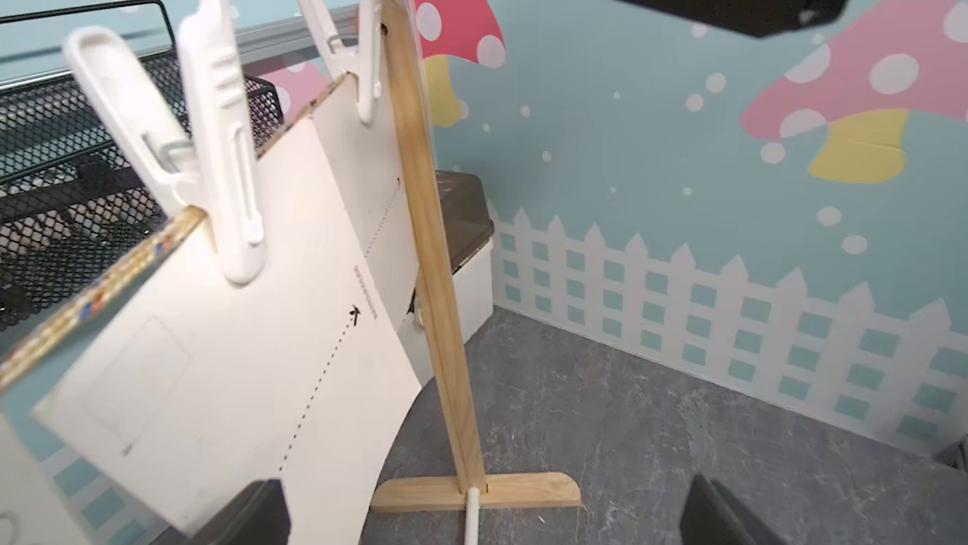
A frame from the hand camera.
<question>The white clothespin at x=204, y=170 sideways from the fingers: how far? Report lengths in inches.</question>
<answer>I'd say 2.4 inches to the left.</answer>
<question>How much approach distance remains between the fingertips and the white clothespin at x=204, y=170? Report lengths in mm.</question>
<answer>38 millimeters forward.</answer>
